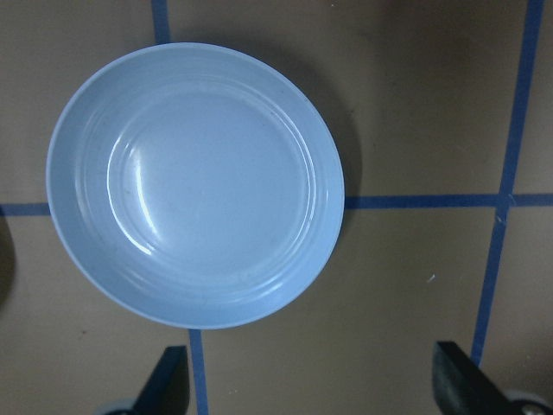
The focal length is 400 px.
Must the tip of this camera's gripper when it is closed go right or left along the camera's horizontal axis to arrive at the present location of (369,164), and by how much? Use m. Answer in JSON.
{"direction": "right", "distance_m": 0.053}

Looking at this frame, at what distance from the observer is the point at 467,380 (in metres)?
0.119

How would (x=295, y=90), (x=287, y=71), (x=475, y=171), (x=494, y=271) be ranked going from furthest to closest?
(x=494, y=271) > (x=475, y=171) > (x=287, y=71) > (x=295, y=90)

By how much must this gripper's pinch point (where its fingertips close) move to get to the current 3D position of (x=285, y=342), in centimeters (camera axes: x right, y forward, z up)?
(-0.6, 17.9, -5.7)

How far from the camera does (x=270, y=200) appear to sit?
291 mm

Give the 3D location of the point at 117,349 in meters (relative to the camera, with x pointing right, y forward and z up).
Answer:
(-0.137, 0.344, -0.122)

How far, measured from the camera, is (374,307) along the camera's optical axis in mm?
327

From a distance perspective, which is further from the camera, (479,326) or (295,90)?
(479,326)

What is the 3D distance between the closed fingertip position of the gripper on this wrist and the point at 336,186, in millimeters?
139

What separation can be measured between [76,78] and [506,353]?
0.398m

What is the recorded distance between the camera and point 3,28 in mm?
259

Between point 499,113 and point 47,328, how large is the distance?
38.9cm

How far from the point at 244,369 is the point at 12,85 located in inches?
11.06

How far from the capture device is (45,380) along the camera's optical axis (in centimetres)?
35.6

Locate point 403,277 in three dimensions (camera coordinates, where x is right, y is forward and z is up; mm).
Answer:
(98, 317, -55)

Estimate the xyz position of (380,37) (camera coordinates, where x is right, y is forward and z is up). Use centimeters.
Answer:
(6.6, 25.9, 10.9)

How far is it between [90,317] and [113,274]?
6.2cm

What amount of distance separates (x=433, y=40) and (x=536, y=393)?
31.8 centimetres

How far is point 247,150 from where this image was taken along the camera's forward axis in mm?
278

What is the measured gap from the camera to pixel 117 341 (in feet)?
1.118

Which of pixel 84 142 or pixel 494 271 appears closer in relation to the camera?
pixel 84 142

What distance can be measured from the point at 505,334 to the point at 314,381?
16.5 cm

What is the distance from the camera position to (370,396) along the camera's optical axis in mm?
358

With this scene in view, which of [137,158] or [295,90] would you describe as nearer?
[295,90]

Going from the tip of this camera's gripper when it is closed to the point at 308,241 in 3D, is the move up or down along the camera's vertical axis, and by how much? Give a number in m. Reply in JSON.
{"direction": "up", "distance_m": 0.032}

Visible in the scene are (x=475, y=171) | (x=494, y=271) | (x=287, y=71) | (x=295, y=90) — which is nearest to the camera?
(x=295, y=90)

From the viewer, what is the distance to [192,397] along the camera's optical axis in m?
0.361
